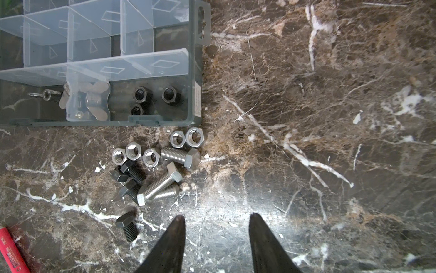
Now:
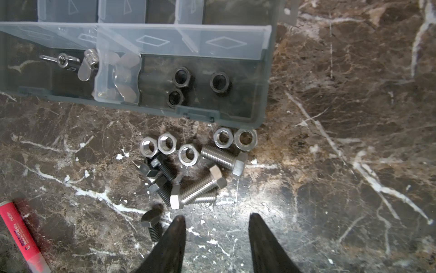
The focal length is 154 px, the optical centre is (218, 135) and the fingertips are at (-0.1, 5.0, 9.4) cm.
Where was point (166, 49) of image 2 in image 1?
[127, 74]
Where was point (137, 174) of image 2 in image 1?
[113, 182]
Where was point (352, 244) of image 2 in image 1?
[295, 217]
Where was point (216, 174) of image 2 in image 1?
[171, 169]
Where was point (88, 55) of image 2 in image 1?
[67, 88]
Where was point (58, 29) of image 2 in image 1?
[39, 71]
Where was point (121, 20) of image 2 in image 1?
[86, 58]
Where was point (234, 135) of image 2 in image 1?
[185, 135]
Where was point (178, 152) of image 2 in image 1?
[143, 157]
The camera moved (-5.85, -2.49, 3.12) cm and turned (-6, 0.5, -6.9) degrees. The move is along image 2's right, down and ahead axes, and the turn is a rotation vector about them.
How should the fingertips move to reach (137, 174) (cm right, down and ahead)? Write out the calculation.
Same point in image 1: (113, 182)
Lens distortion: small
With the camera's turn undone = (113, 182) rotated by (6, -0.5, 6.9) degrees = (109, 152)
Shift in x = 109 − 137 = -28 px
Pixels from centre = 109 − 218 = -109 px
Depth = (focal length × move right − pixels from centre × move ahead) / shift = (154 × (-5.85) − (-109) × 3.12) / (-28) = (-900.9 − (-340.08)) / (-28) = -560.82 / (-28) = 20.0 cm
Right of the camera ≈ -10.5 cm
Down from the camera ≈ 4.7 cm
Offset = (right, down, depth) − fingertips = (-10.5, 4.7, 20.0) − (-0.1, 5.0, 9.4) = (-10.4, -0.3, 10.6) cm
If I closed now, would that point be between the fingertips? no
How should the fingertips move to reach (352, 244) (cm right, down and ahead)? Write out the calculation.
Same point in image 1: (295, 217)
Lens distortion: small
With the camera's turn undone = (295, 217) rotated by (6, -0.5, 6.9) degrees = (281, 205)
Shift in x = 281 − 352 = -71 px
Pixels from centre = 281 − 218 = 63 px
Depth = (focal length × move right − pixels from centre × move ahead) / shift = (154 × (-5.85) − 63 × 3.12) / (-71) = (-900.9 − 196.56) / (-71) = -1097.46 / (-71) = 15.5 cm
Right of the camera ≈ 13.6 cm
Down from the camera ≈ 10.4 cm
Offset = (right, down, depth) − fingertips = (13.6, 10.4, 15.5) − (-0.1, 5.0, 9.4) = (13.7, 5.4, 6.1) cm
If I closed now, would that point be between the fingertips? no
